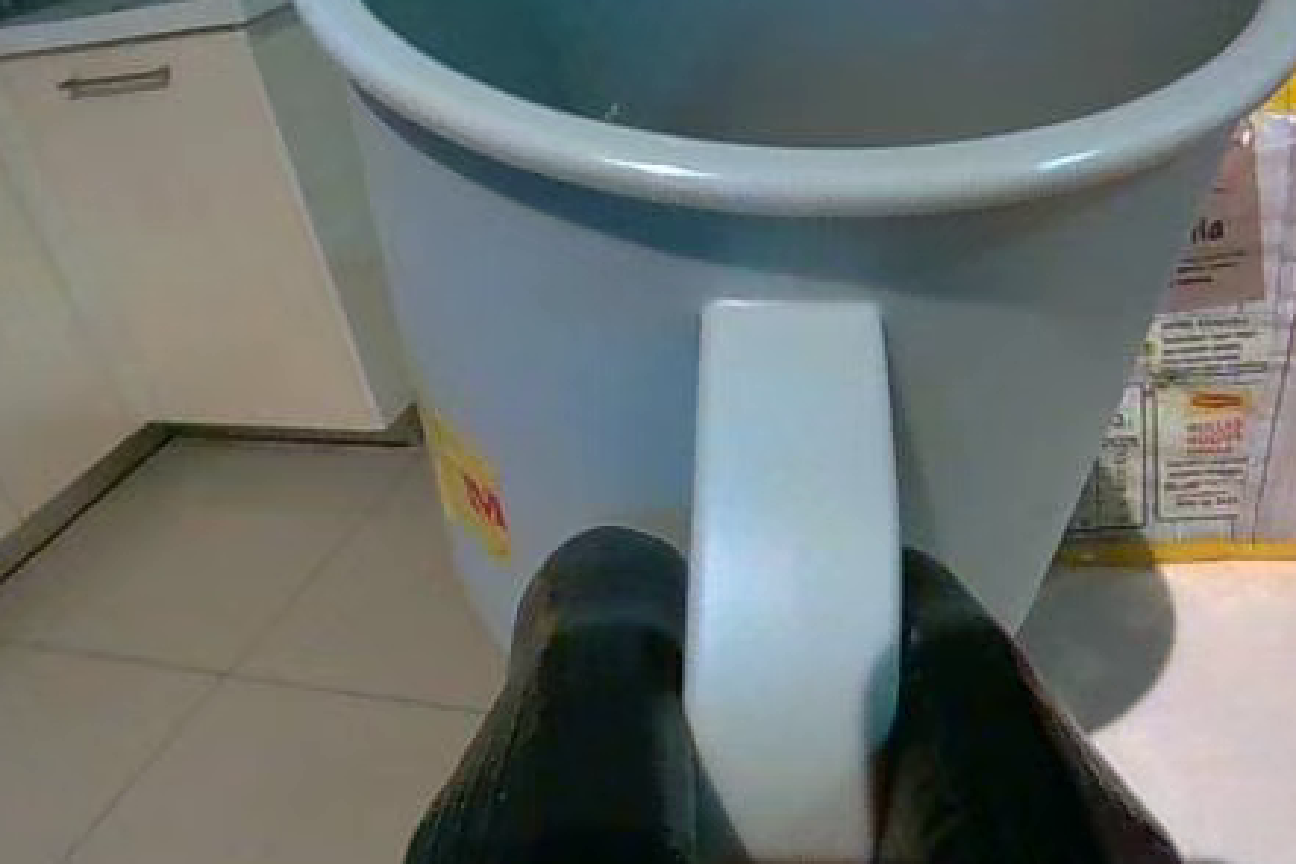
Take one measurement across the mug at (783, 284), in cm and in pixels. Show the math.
Real span ≈ 7.9 cm
Edge pixels: (336, 58), (1096, 442)
Span in pixels = √((1096 − 336)² + (442 − 58)²) = 852 px
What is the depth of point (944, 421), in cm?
9.9
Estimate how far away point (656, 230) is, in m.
0.08
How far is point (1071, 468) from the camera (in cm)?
12.1
